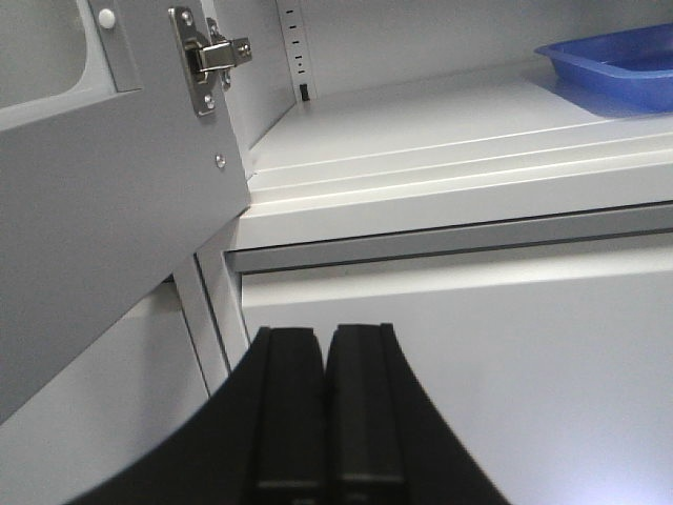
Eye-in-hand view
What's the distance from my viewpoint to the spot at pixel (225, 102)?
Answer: 33.6 cm
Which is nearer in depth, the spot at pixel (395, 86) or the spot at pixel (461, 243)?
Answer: the spot at pixel (461, 243)
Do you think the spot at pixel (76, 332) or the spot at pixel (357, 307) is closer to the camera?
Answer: the spot at pixel (76, 332)
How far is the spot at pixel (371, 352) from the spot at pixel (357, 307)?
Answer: 26.2 cm
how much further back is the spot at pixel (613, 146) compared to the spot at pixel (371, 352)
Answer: 22.1 cm
